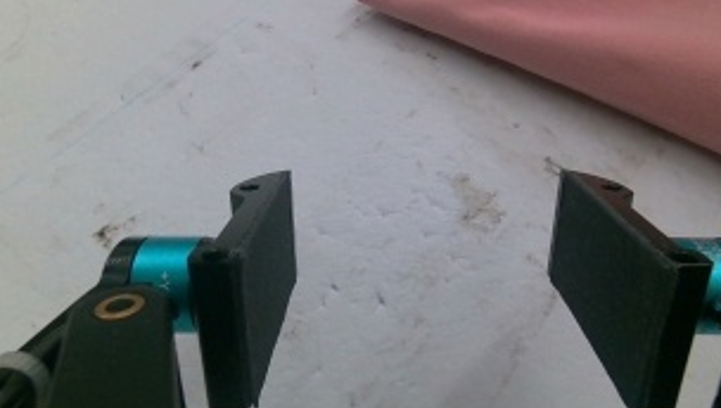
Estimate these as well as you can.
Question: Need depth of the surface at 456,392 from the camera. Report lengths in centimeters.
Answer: Roughly 13.5 cm from the viewpoint.

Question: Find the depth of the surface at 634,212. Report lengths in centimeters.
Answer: Around 8.7 cm.

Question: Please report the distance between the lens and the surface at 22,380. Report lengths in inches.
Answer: It's about 2.7 in away.

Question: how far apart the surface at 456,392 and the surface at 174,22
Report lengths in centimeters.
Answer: Just about 18.1 cm.

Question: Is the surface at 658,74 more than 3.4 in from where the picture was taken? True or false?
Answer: true

